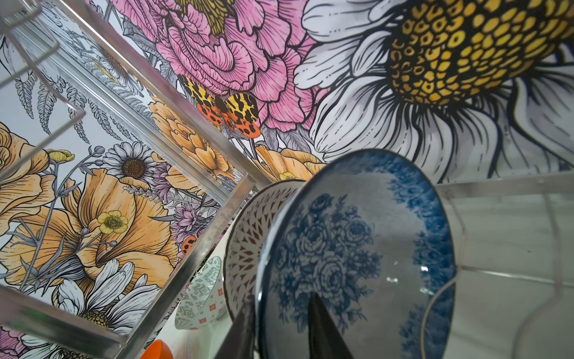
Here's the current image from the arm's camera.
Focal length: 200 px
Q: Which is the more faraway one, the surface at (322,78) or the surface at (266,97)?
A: The surface at (266,97) is the more distant one.
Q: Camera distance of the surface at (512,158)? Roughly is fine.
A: Maybe 6 inches.
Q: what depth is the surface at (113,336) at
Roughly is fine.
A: 5 inches or so.
